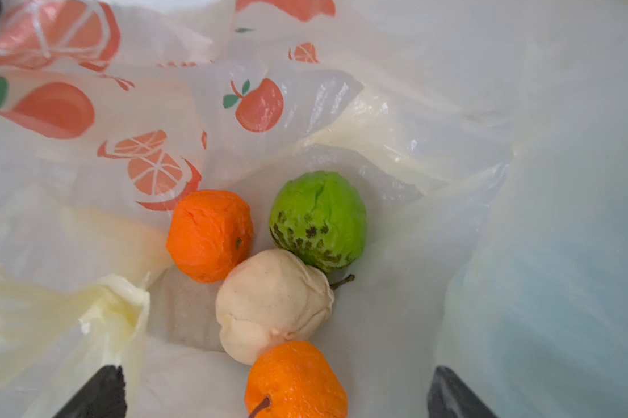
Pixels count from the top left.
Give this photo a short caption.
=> Wrinkled fruit-like objects in a plastic bag
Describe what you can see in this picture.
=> The camera looks down into a pale plastic bag holding four round, fruit-like objects. Two are orange, one is green and one is cream coloured. Dark gripper tips show at the bottom corners.
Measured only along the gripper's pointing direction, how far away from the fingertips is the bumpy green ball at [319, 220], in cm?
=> Roughly 15.7cm.
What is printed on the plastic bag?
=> The bag has a red-orange print of whole fruits with leaves and cut citrus slices.
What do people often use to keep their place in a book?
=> A bookmark
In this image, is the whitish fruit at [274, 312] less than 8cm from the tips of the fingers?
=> no
